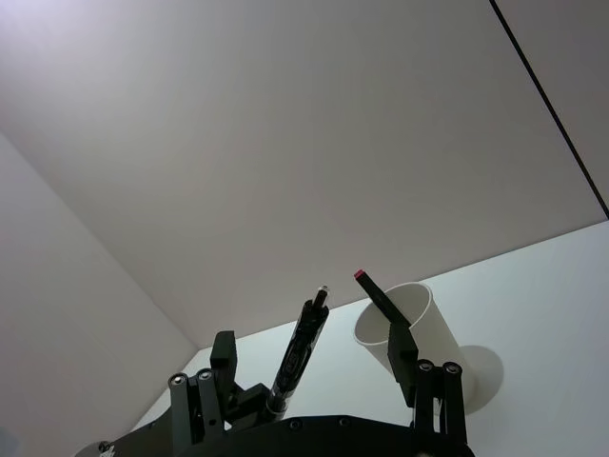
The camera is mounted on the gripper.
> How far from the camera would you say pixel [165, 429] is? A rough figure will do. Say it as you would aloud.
Two hundred twenty-two millimetres
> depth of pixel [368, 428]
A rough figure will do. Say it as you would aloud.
One hundred seventeen millimetres
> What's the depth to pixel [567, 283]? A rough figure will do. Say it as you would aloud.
Four hundred eleven millimetres
